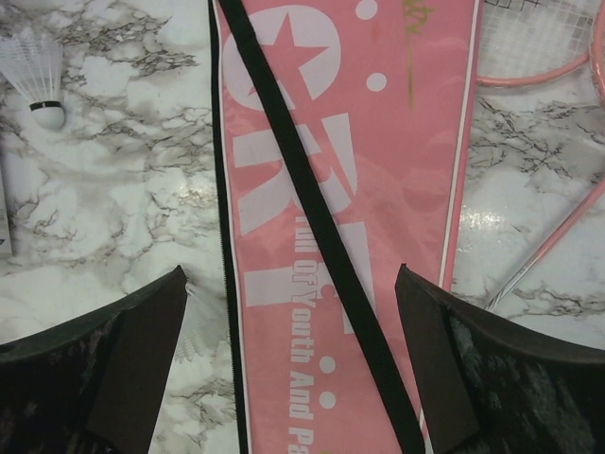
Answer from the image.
Do I correct left or right to get aligned with the black strap near (371, 336)? Answer: Pretty sure it's right.
Which way is the small white feathered shuttlecock near (30, 57), left or right of the gripper jaws? Answer: I'm going with left.
How far does the arm still need to advance before the fingertips are even with the black strap near (371, 336)? Answer: 1.2 inches in the pointing direction.
